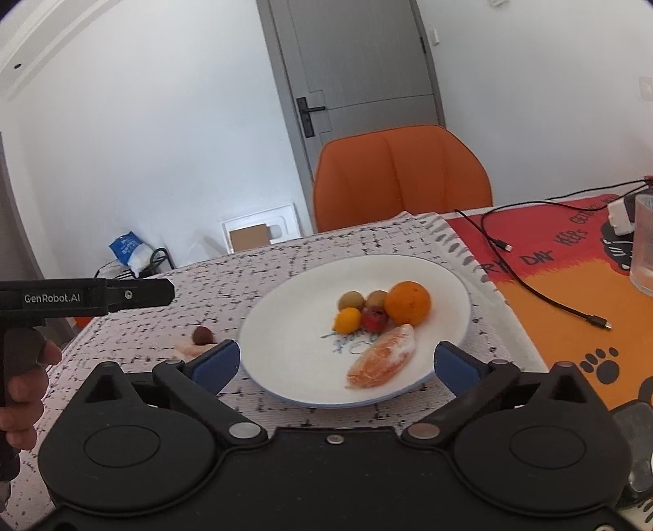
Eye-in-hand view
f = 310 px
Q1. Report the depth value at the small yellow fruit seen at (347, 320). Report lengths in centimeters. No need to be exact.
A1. 28 centimeters

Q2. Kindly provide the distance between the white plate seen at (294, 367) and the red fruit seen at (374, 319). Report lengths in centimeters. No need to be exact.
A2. 8 centimeters

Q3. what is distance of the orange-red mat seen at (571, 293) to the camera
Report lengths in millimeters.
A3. 259 millimeters

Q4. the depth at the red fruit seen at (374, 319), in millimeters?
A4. 269 millimeters

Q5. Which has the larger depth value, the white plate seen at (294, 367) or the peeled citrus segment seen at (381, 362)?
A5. The white plate

